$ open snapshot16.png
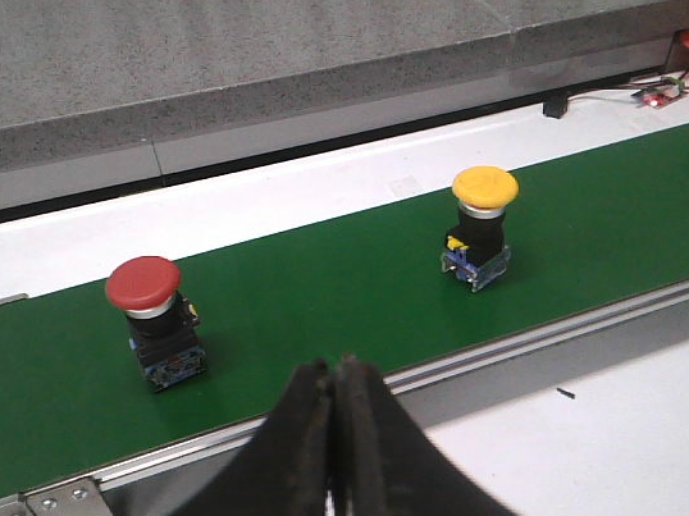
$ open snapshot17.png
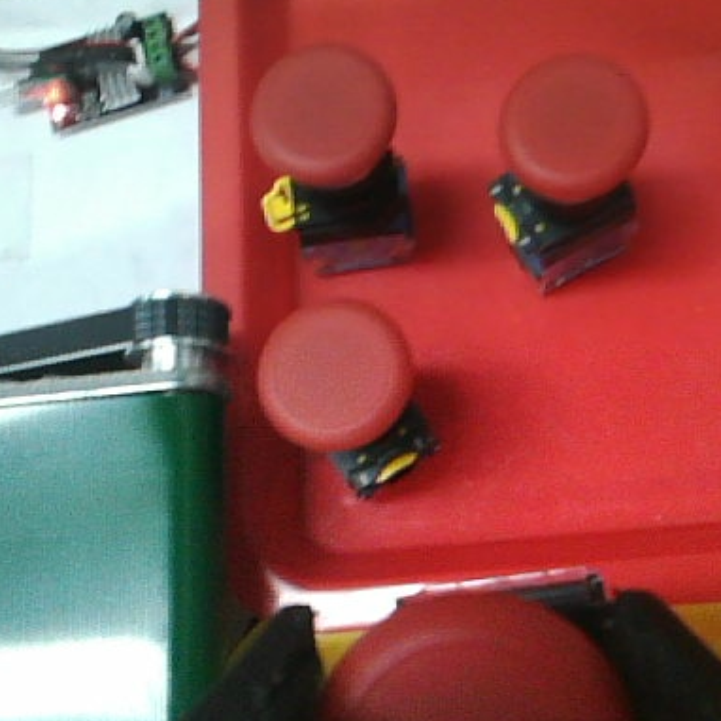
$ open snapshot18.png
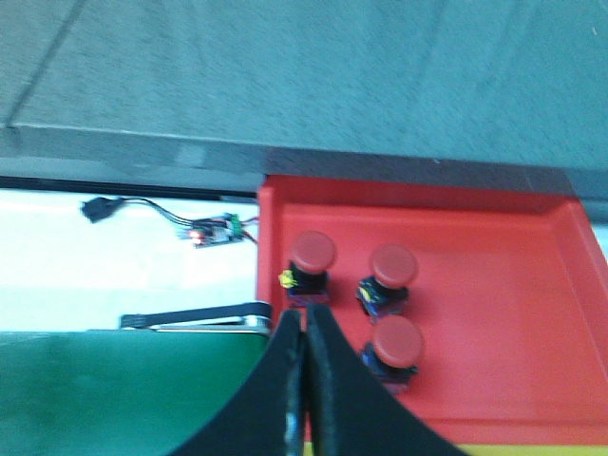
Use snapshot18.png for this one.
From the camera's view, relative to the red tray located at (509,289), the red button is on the left.
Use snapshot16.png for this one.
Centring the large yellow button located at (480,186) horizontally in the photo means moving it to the left.
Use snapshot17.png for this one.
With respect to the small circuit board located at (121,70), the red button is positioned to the right in the frame.
